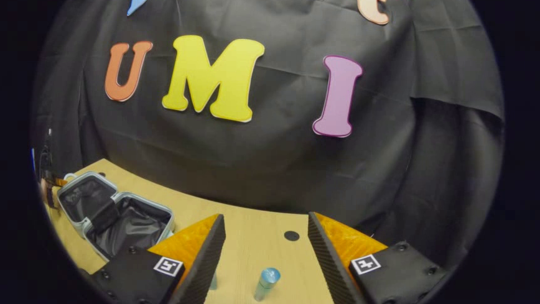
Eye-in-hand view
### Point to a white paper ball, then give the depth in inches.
I don't see any white paper ball in this image.

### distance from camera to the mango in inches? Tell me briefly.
I can't answer that: there isn't a mango in the photo.

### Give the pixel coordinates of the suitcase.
(117, 216)

